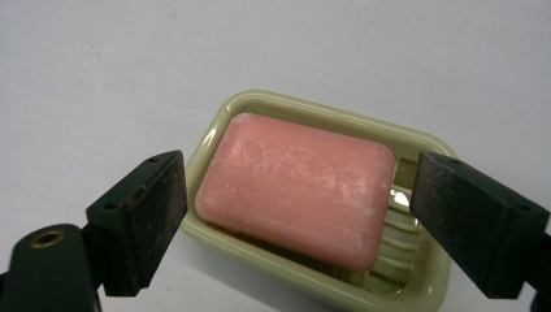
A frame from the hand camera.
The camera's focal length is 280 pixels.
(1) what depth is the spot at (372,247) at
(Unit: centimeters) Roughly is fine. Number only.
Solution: 10
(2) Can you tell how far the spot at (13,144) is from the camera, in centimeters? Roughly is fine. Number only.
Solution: 20
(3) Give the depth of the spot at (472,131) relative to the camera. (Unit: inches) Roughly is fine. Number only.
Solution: 7
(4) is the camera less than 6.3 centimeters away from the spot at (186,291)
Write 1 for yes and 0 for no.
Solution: 0
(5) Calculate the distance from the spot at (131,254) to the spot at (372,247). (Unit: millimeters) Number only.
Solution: 81
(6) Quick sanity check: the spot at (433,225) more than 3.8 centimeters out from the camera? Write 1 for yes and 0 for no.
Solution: 1
